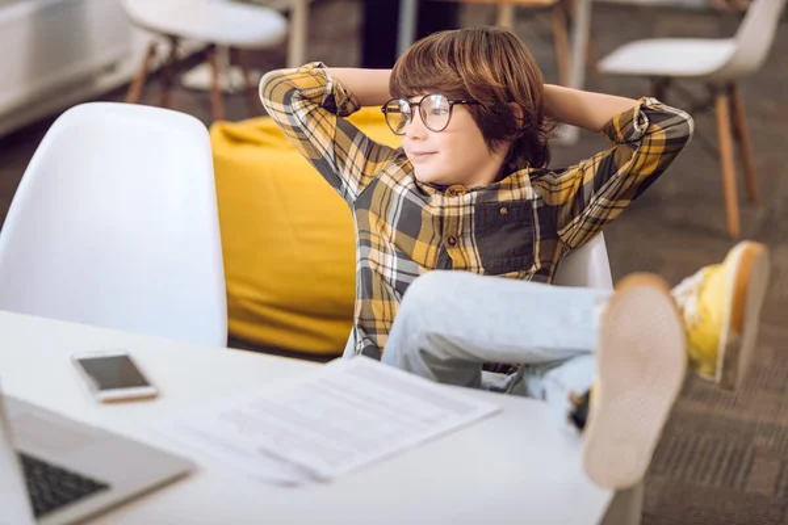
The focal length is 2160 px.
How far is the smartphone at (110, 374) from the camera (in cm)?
274.2
